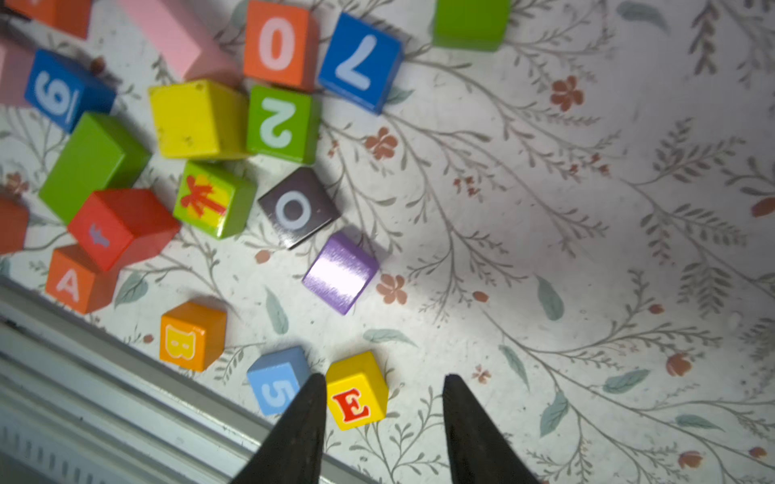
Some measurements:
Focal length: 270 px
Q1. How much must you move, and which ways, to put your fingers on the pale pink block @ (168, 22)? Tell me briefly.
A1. 92 mm left, 113 mm up and 77 mm forward from the fingertips.

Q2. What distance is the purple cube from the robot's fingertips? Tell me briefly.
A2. Looks like 62 mm.

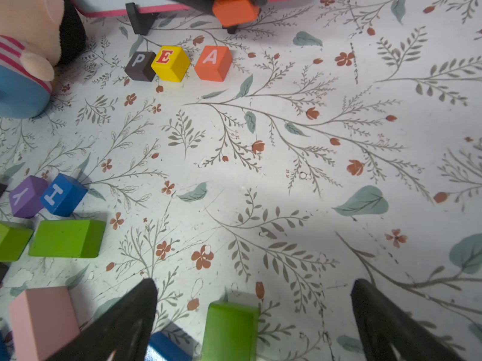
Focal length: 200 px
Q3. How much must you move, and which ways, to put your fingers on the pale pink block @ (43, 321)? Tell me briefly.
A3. 150 mm left, 61 mm down and 22 mm forward from the fingertips.

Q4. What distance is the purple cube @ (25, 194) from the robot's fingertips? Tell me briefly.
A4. Looks like 260 mm.

